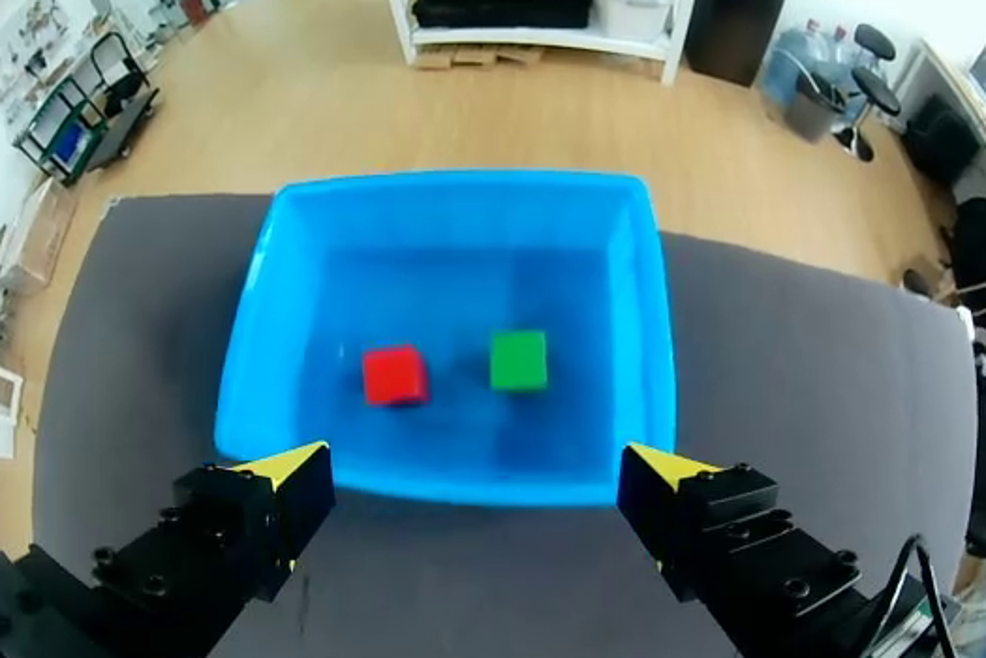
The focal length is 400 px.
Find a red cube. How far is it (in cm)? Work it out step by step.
Pixel: (395, 375)
Edges: (363, 376), (427, 376)
Apparent size = 427 - 363 = 64 px
Real size: about 3.7 cm
Distance = focal length * real size / apparent size = 400 * 3.7 / 64 = 23.1 cm
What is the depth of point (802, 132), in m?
1.184
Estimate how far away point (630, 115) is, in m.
1.253
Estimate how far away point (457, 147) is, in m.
1.247
